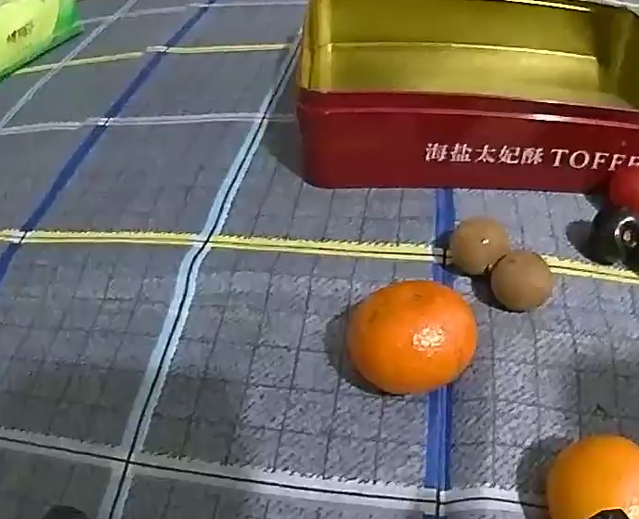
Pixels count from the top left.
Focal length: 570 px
Depth reading at point [49, 159] (centimeters)? Number only.
=> 32.6
how much behind point [170, 251] is point [201, 19]
Give it in centimeters. Number only.
=> 22.4
From where this photo was taken, how far away is point [157, 333] (centimeters)? Number only.
=> 22.0
Need the camera-distance difference: point [210, 213] minus point [441, 383]. Give it in centimeters. Number only.
=> 9.0
Give me the range from the camera to point [189, 97]. Give it in centimeters. Number only.
=> 36.3
What distance is there between point [189, 97] and point [441, 383] (centimeters)? Number only.
=> 26.8
Please determine how far apart point [201, 19] and point [49, 159] are. Give it in centimeters. Number only.
=> 22.3
